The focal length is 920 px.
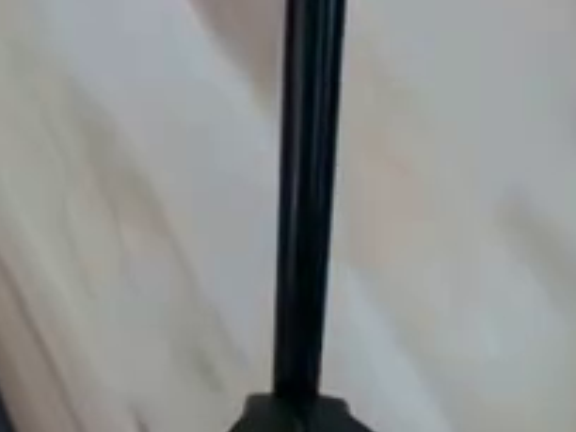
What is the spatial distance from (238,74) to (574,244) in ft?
0.39

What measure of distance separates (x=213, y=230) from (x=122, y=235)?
30 millimetres

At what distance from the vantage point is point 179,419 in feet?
0.91

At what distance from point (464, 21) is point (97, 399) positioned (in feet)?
0.56

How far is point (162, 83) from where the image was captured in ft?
1.01

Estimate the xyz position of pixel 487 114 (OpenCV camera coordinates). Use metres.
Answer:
(0.062, -0.032, 0.300)

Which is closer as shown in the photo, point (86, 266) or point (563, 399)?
point (563, 399)

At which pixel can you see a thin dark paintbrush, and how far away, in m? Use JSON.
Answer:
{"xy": [309, 77], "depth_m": 0.099}

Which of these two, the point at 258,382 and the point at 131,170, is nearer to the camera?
the point at 258,382

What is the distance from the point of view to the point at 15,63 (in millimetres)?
315

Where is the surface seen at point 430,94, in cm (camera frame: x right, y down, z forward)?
(4.5, -3.8, 30.3)

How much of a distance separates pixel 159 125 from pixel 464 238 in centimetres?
10.5

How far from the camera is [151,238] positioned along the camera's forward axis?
293 millimetres

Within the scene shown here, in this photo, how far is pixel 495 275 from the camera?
0.28m

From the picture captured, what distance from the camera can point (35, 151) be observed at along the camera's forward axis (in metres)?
0.30

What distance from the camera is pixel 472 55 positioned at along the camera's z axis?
1.003 feet

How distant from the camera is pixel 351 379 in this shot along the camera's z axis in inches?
10.90
